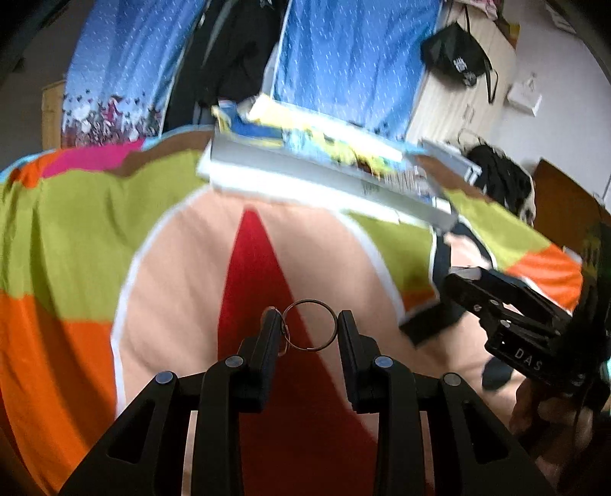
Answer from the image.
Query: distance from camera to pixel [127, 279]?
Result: Roughly 13.9 cm
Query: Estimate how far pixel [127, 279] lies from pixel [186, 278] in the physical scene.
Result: Roughly 5.0 cm
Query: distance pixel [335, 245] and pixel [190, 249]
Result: Roughly 13.7 cm
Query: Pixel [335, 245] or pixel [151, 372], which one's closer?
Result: Pixel [151, 372]
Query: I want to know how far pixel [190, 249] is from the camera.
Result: Roughly 17.6 cm
